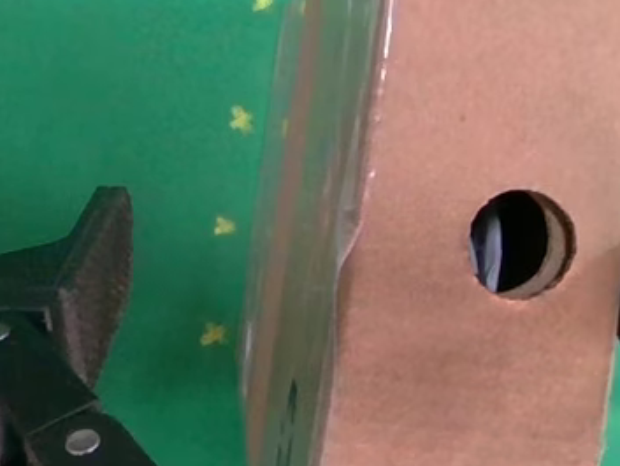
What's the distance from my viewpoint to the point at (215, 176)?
approximately 364 millimetres
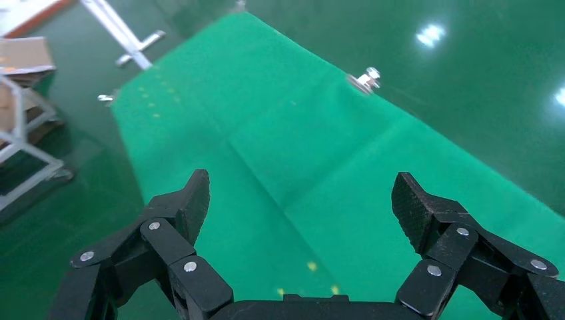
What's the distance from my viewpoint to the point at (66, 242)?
approximately 1527 millimetres
